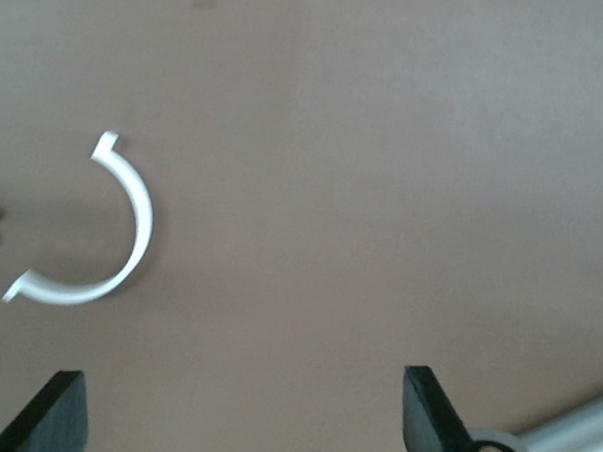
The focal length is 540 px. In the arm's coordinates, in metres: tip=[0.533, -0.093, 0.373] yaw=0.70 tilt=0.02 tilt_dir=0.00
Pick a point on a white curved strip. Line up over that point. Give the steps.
White curved strip: at (34, 285)
Spot straight below the gripper: (264, 200)
Offset right in the picture ~ -0.231 m
Offset up in the picture ~ -0.079 m
Picture right, in the arm's axes = (cos(yaw), sin(yaw)) = (cos(0.70), sin(0.70)) = (0.765, 0.644)
Picture up, in the arm's axes = (-sin(yaw), cos(yaw)) = (-0.644, 0.765)
Move = offset right * picture right + offset up * picture up = -0.231 * (0.765, 0.644) + (-0.079) * (-0.644, 0.765) = (-0.126, -0.209) m
New position = tip + move = (0.533, -0.093) + (-0.126, -0.209) = (0.407, -0.302) m
Distance to move = sqrt((-0.126)**2 + (-0.209)**2) = 0.244 m
Lined up before moving (within 0.02 m)? 0.244 >= 0.02, so no
